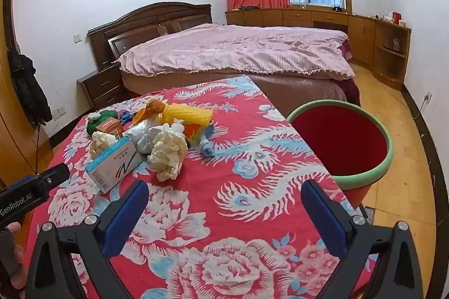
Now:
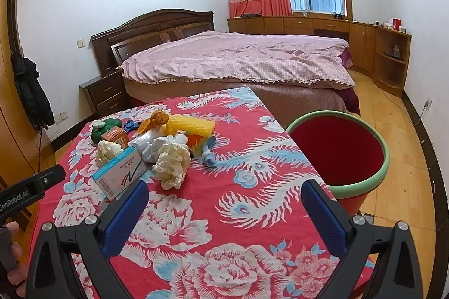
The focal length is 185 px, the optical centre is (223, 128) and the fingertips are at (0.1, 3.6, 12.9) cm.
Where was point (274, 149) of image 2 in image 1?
[275, 138]
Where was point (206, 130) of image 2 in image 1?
[203, 118]
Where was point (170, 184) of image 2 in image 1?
[166, 175]
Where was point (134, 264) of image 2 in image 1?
[128, 261]
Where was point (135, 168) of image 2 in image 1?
[130, 159]
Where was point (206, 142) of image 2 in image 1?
[203, 131]
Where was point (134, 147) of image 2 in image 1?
[129, 137]
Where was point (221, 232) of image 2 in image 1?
[220, 225]
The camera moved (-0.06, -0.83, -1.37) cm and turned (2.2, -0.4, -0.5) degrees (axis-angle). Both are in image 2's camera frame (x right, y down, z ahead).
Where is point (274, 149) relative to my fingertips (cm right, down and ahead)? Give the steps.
Match in image 1: (275, 138)
Lens distortion: small
With the camera's turn undone = (275, 138) rotated by (-2.2, 0.4, 0.5) degrees = (276, 146)
Parallax in y = 146 - 149 = -3 px, too small to triangulate
Estimated depth: about 30.0 cm
Right of the camera: about 8.5 cm
Down from the camera: about 3.5 cm
Offset = (right, down, depth) - fingertips = (8.5, 3.5, 30.0) - (0.1, 3.6, 12.9) = (8.4, -0.1, 17.1) cm
Is that point where the fingertips would close? no
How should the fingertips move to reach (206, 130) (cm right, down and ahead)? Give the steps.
Match in image 1: (203, 118)
Lens distortion: small
With the camera's turn undone = (203, 118) rotated by (-2.2, 0.4, 0.5) degrees = (204, 125)
Parallax in y = 125 - 130 = -5 px, too small to triangulate
Estimated depth: about 30.8 cm
Right of the camera = (x - centre x) * depth / focal length = (206 - 223) * 30.8 / 185 = -2.8 cm
Down from the camera = (y - centre y) * depth / focal length = (130 - 128) * 30.8 / 185 = 0.3 cm
Offset = (right, down, depth) - fingertips = (-2.8, 0.3, 30.8) - (0.1, 3.6, 12.9) = (-2.9, -3.3, 17.9) cm
Is that point where the fingertips would close? no
